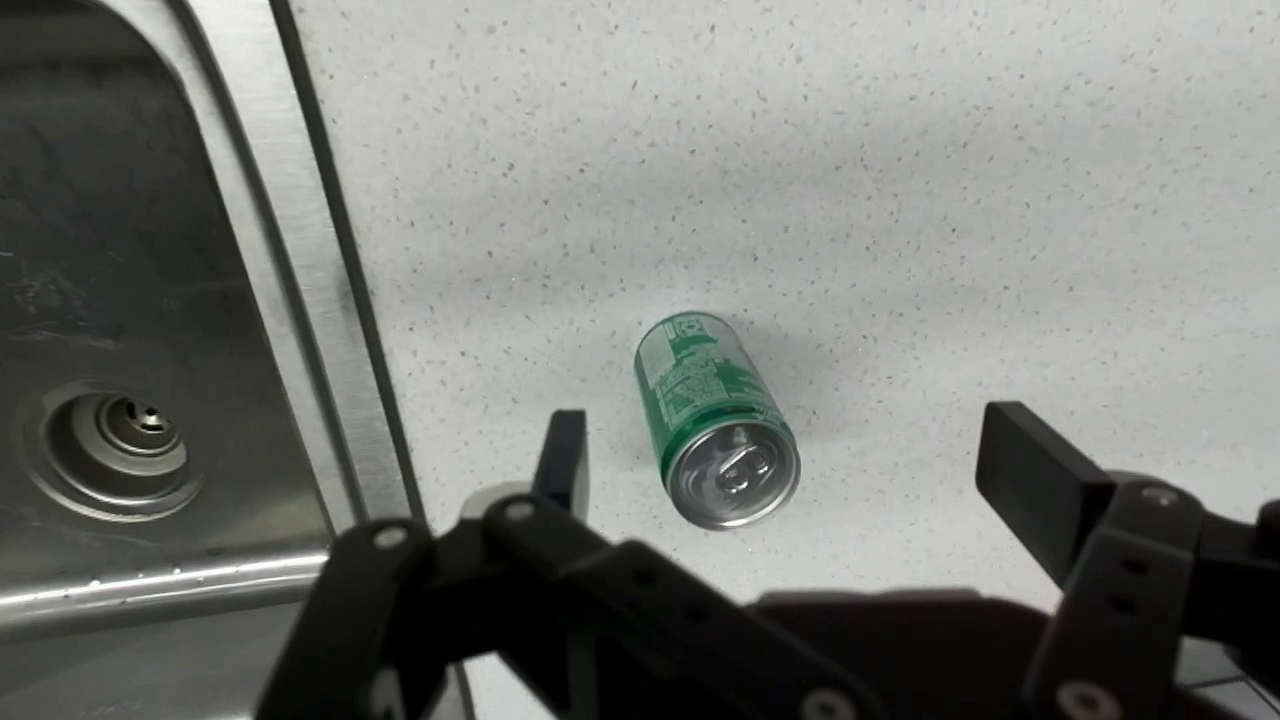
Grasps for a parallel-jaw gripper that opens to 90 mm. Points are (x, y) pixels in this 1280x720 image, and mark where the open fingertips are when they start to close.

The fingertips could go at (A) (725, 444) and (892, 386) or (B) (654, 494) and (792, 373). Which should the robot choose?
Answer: B

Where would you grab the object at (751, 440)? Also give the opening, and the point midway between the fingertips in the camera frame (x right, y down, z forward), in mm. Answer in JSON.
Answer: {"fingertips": [[634, 466], [800, 400]], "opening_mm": 77, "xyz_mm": [30, 35, 315]}

